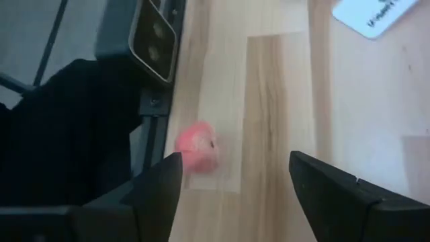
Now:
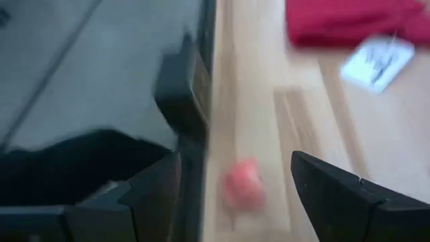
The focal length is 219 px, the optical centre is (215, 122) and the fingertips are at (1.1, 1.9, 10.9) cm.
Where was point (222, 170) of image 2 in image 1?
[182, 131]
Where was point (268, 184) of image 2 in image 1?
[224, 147]
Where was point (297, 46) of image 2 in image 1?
out of view
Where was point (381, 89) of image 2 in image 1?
[379, 32]
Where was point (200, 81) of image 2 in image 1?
[152, 33]
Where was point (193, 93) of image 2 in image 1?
[135, 54]
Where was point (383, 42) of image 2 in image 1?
out of view
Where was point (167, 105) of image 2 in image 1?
[110, 64]
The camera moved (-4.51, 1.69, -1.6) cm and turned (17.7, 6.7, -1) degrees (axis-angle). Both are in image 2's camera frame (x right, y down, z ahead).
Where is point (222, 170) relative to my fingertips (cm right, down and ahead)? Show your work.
Match in image 1: (182, 131)
Lens distortion: small
With the camera's turn undone = (182, 131) rotated by (-17.7, -6.7, 1) degrees = (151, 202)
Shift in x = 151 − 222 = -71 px
Pixels from centre = 151 − 215 = -64 px
Depth = (focal length × move right − pixels from centre × move ahead) ÷ shift = (219 × (-4.51) − (-64) × (-1.6)) ÷ (-71) = (-987.69 − 102.4) ÷ (-71) = -1090.09 ÷ (-71) = 15.4 cm
Right of the camera = (x − centre x) × depth ÷ focal length = (222 − 215) × 15.4 ÷ 219 = 0.5 cm
Down from the camera = (y − centre y) × depth ÷ focal length = (170 − 122) × 15.4 ÷ 219 = 3.4 cm
Offset = (right, down, depth) − fingertips = (0.5, 3.4, 15.4) − (1.1, 1.9, 10.9) = (-0.6, 1.5, 4.5) cm
Between the fingers? no
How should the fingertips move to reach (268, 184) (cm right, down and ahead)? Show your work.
Match in image 1: (224, 147)
Lens distortion: small
With the camera's turn undone = (224, 147) rotated by (-17.7, -6.7, 1) degrees = (197, 221)
Shift in x = 197 − 268 = -71 px
Pixels from centre = 197 − 215 = -18 px
Depth = (focal length × move right − pixels from centre × move ahead) ÷ shift = (219 × (-4.51) − (-18) × (-1.6)) ÷ (-71) = (-987.69 − 28.8) ÷ (-71) = -1016.49 ÷ (-71) = 14.3 cm
Right of the camera = (x − centre x) × depth ÷ focal length = (268 − 215) × 14.3 ÷ 219 = 3.5 cm
Down from the camera = (y − centre y) × depth ÷ focal length = (184 − 122) × 14.3 ÷ 219 = 4.0 cm
Offset = (right, down, depth) − fingertips = (3.5, 4.0, 14.3) − (1.1, 1.9, 10.9) = (2.4, 2.1, 3.4) cm
Between the fingers? no
